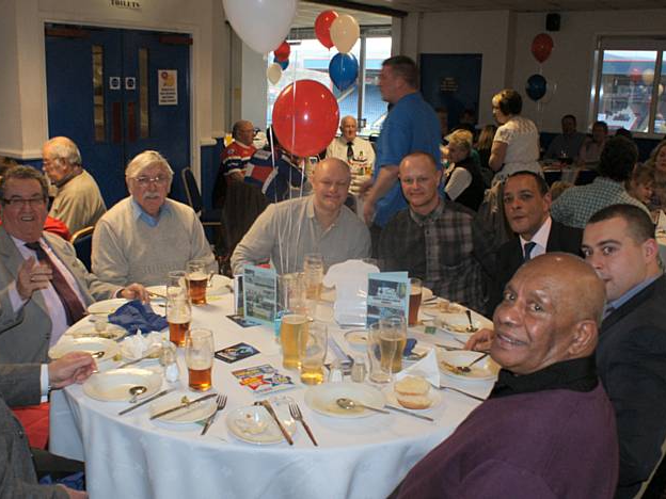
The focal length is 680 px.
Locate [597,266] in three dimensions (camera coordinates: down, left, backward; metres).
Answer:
(0.05, -0.85, -2.18)

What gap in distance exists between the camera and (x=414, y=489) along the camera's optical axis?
1.52 metres

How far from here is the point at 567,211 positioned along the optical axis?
442 cm

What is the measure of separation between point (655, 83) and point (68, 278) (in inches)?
424

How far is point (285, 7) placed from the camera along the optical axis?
3358mm

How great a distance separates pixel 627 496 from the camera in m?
1.88

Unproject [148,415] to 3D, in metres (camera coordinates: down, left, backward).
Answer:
(0.44, 0.49, -1.82)

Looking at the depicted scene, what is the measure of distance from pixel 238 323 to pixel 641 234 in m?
1.41

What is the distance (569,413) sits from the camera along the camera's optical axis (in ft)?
4.33

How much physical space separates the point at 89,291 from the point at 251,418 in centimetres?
147

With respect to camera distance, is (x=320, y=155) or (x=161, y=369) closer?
(x=161, y=369)

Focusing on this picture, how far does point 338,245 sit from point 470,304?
2.36 feet

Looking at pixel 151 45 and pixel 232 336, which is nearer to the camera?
pixel 232 336

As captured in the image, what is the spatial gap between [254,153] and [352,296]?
4.68m

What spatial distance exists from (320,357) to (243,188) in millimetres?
3111

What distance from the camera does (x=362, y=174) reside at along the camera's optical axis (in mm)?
7084

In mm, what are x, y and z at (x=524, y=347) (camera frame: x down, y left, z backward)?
(217, -425, -1511)

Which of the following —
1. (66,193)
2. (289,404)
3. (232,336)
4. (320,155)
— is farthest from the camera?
(320,155)

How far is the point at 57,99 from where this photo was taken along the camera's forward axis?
6.02m

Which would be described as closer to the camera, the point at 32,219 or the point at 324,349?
the point at 324,349

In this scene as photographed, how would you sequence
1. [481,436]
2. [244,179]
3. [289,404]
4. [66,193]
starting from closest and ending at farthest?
[481,436], [289,404], [66,193], [244,179]

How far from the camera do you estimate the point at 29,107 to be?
5738 mm

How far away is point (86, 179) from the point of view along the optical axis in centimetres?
425
